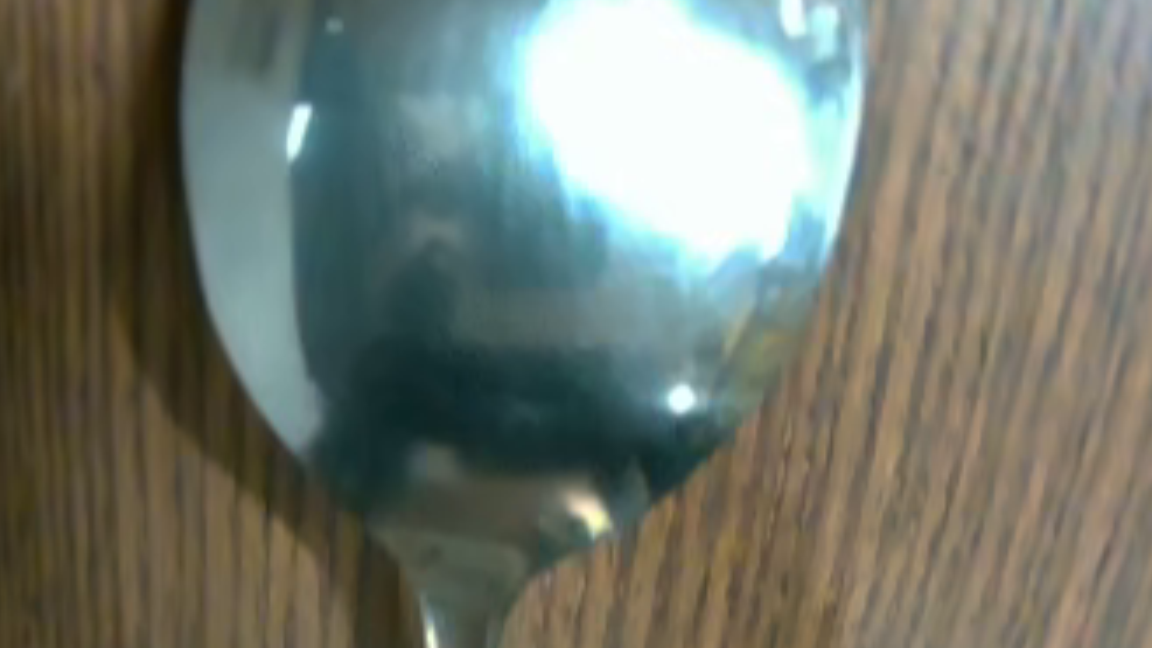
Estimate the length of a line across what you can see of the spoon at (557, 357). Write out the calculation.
Physical size ≈ 3.9 cm
Edges: (232, 357), (782, 357)
Apparent size = 782 − 232 = 550 px
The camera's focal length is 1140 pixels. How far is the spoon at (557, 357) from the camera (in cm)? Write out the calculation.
Distance from the camera = focal length × physical size / apparent size = 1140 × 3.9 / 550 = 8.1 cm
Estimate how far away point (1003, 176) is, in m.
0.082
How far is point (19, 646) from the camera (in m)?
0.095
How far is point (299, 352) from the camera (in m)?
0.079
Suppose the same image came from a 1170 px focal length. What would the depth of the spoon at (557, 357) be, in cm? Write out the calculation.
Distance from the camera = focal length × physical size / apparent size = 1170 × 3.9 / 550 = 8.3 cm
